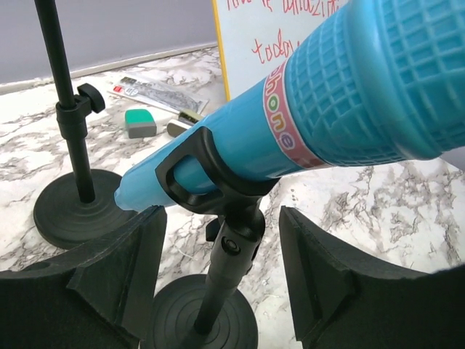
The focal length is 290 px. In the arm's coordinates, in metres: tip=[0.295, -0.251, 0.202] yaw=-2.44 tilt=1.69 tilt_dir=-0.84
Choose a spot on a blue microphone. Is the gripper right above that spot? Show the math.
Blue microphone: pixel (368, 92)
Spot straight below the gripper: (216, 231)
Error right in the image ≈ 0.014 m
Error up in the image ≈ -0.042 m (measured parallel to the ground, though from here the point appears above the landing spot)
Image right, in the arm's axes = (cos(yaw), sin(yaw)) = (cos(-2.44), sin(-2.44)) = (-0.764, -0.645)
Image up, in the arm's axes = (-sin(yaw), cos(yaw)) = (0.645, -0.764)
Move = error right × image right + error up × image up = 0.014 × (-0.764, -0.645) + (-0.042) × (0.645, -0.764) = (-0.038, 0.023) m
Goal = tip + move = (0.295, -0.251) + (-0.038, 0.023) = (0.257, -0.228) m
Distance to move = √((-0.038)² + 0.023²) = 0.044 m
Lined up (within 0.02 m)? 0.044 ≥ 0.02, so no
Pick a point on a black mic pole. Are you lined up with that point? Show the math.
Black mic pole: pixel (76, 210)
Spot straight below the gripper: (216, 231)
Error right in the image ≈ -0.140 m
Error up in the image ≈ 0.110 m
Image right, in the arm's axes = (cos(yaw), sin(yaw)) = (cos(-2.44), sin(-2.44)) = (-0.764, -0.645)
Image up, in the arm's axes = (-sin(yaw), cos(yaw)) = (0.645, -0.764)
Move = error right × image right + error up × image up = -0.140 × (-0.764, -0.645) + 0.110 × (0.645, -0.764) = (0.178, 0.006) m
Goal = tip + move = (0.295, -0.251) + (0.178, 0.006) = (0.473, -0.245) m
Distance to move = √(0.178² + 0.006²) = 0.178 m
Lined up (within 0.02 m)? 0.178 ≥ 0.02, so no
